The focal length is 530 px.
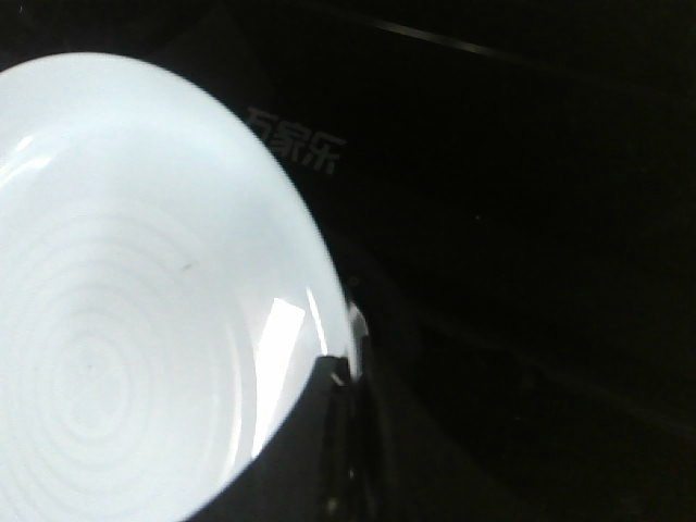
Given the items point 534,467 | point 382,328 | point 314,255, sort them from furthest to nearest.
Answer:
point 382,328
point 534,467
point 314,255

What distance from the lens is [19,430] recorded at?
14.5 centimetres

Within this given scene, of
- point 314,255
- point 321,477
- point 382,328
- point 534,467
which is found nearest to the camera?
point 321,477

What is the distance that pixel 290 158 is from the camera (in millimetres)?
211

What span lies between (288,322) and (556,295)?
0.10 m

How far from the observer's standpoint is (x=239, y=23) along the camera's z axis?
233mm

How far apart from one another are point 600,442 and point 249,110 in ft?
0.57

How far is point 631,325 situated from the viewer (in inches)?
6.65

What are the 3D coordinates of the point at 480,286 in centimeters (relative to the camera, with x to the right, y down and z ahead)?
(4.6, 1.3, 18.3)

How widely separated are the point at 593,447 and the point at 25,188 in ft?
0.59

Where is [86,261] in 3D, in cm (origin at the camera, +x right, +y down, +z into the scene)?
(-6.8, 0.3, 14.3)

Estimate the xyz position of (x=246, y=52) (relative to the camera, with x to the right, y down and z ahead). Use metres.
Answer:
(-0.042, -0.083, 0.229)

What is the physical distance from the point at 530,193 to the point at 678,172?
0.150 ft

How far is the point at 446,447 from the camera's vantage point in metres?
0.08

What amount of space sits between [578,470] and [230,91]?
0.621 ft

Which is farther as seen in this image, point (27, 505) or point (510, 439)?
point (510, 439)

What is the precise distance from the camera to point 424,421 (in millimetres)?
85

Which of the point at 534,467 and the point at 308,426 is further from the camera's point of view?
the point at 534,467

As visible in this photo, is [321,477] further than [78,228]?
No

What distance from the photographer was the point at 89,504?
5.44 inches

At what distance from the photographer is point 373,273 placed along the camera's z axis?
192mm

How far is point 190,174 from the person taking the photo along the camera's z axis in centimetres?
13.6

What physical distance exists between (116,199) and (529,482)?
0.15m
